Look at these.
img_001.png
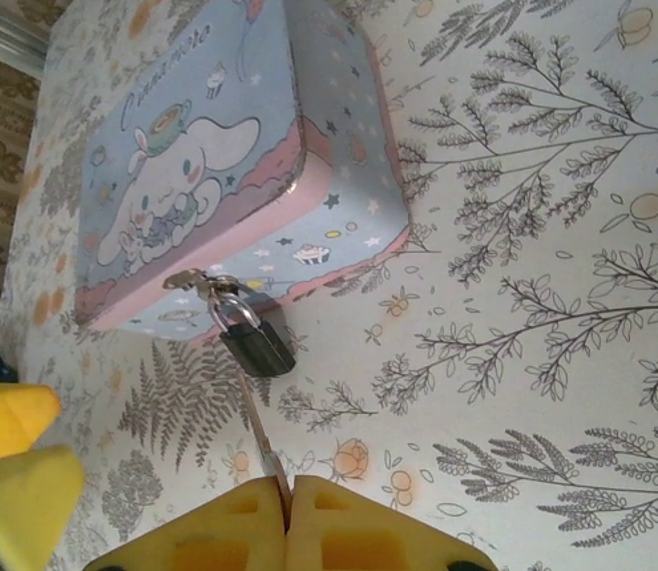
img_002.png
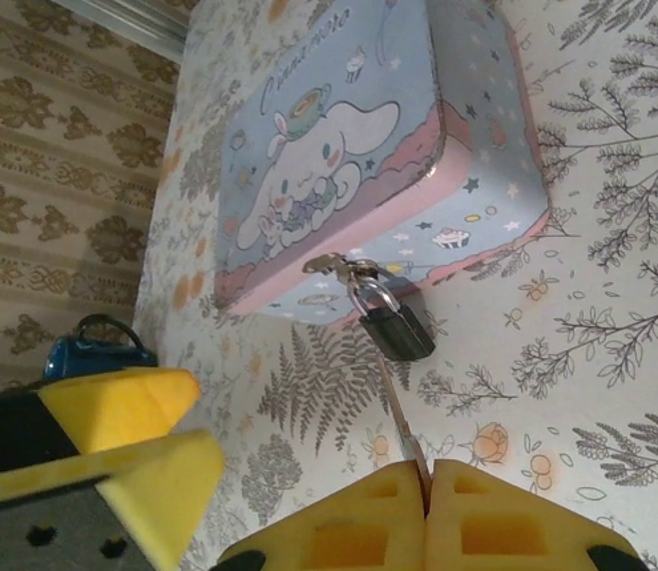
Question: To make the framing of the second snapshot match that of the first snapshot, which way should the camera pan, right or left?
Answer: right

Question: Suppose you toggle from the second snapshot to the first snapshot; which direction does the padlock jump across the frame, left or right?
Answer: left

